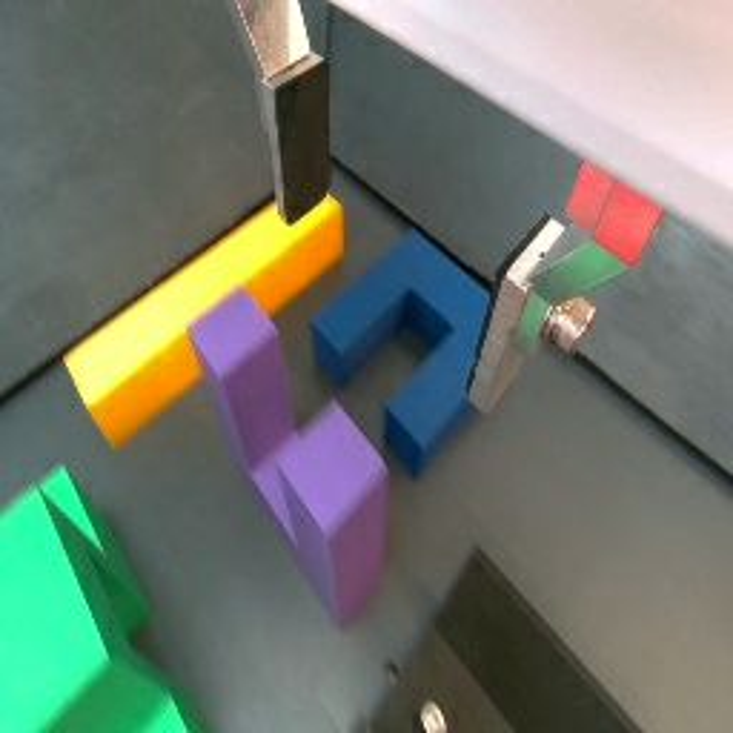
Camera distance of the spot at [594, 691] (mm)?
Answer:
~187 millimeters
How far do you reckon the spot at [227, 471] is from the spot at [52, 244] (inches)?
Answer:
~6.9 inches
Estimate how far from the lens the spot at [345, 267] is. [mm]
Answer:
~359 millimeters
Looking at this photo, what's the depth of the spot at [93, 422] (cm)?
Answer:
~29.5 centimeters
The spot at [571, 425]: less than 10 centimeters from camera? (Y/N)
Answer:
N
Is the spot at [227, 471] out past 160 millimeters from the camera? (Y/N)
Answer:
Y
